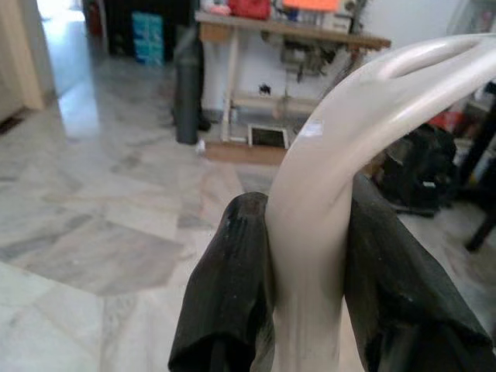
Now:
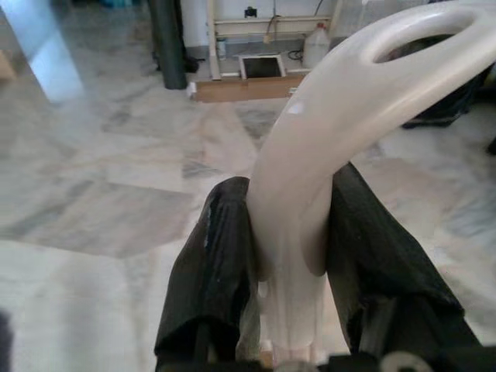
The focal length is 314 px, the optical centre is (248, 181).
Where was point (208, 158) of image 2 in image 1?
[205, 213]
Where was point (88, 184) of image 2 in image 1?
[87, 218]
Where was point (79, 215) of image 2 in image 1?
[71, 246]
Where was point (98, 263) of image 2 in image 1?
[79, 298]
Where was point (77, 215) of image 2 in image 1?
[70, 247]
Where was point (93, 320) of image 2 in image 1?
[60, 356]
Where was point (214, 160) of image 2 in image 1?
[209, 215]
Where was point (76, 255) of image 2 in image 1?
[59, 286]
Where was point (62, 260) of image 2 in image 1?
[44, 289]
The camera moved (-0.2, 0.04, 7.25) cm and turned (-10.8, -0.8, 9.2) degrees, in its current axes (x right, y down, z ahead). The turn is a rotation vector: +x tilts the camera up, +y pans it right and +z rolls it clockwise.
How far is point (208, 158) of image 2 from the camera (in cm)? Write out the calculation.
Match in image 1: (205, 213)
Lens distortion: small
With the camera's turn undone = (205, 213) rotated by (10.8, 0.8, -9.2) degrees = (210, 160)
Shift in x = 210 − 208 = 2 px, too small to triangulate
Estimated depth ≈ 122.3 cm
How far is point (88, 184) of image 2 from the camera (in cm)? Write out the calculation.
Match in image 1: (87, 218)
Lens distortion: small
With the camera's turn undone = (87, 218) rotated by (10.8, 0.8, -9.2) degrees = (97, 183)
Shift in x = 97 − 88 = 9 px, too small to triangulate
Estimated depth ≈ 111.8 cm
